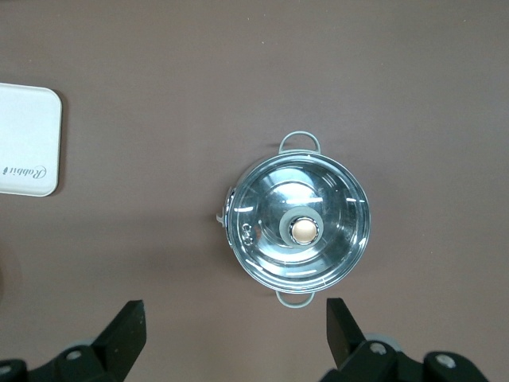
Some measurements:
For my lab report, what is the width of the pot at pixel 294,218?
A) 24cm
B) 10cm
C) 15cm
A
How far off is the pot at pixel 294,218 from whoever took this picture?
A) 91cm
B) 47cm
B
